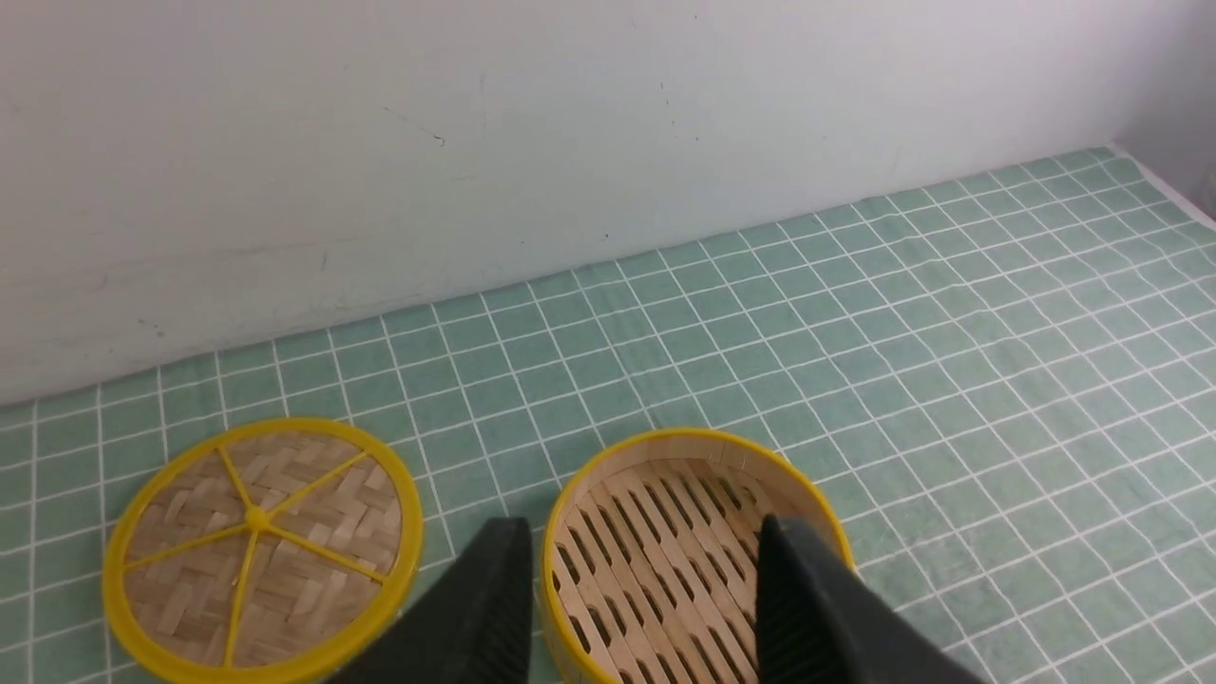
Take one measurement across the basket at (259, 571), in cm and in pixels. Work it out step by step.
Physical span ≈ 22.5 cm
Edge pixels: (107, 551), (419, 551)
Span in the image = 419 - 107 = 312 px
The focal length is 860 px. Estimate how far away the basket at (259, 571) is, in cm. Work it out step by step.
Distance from the camera = focal length * physical span / span in the image = 860 * 22.5 / 312 = 62.0 cm
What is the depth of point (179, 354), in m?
0.776
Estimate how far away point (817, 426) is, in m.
0.769
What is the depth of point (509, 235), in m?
0.815
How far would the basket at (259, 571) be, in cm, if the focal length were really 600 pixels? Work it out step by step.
Distance from the camera = focal length * physical span / span in the image = 600 * 22.5 / 312 = 43.3 cm
